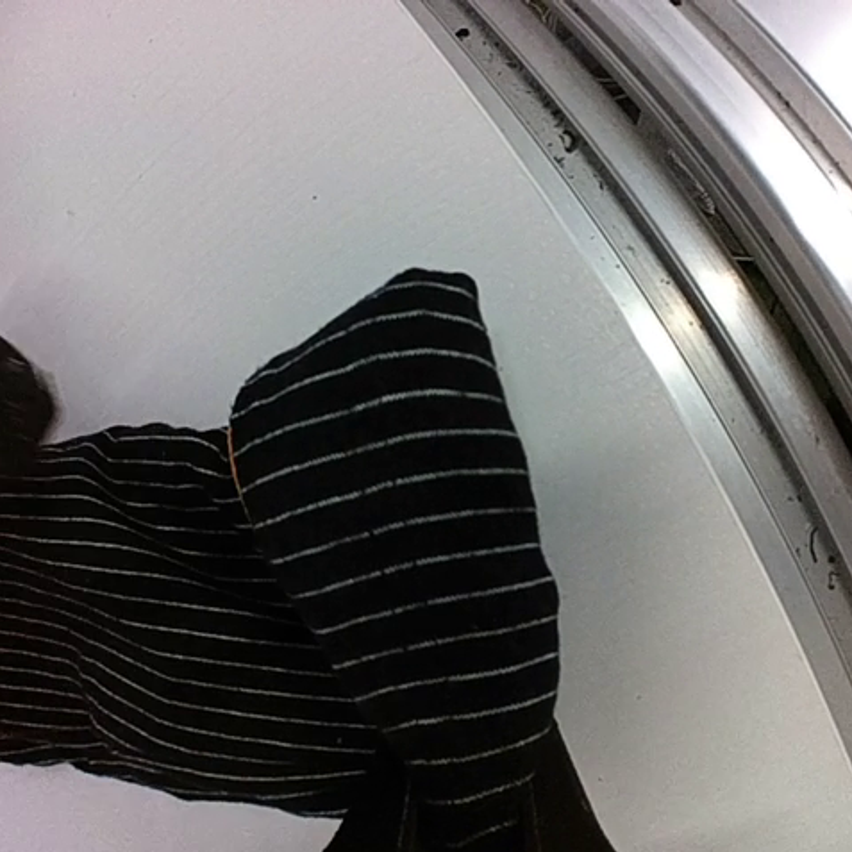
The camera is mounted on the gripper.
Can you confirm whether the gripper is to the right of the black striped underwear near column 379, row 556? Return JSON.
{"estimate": true}
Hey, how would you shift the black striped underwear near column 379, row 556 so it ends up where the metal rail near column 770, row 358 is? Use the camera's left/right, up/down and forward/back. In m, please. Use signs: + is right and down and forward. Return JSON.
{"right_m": 0.070, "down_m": -0.029, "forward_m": 0.030}
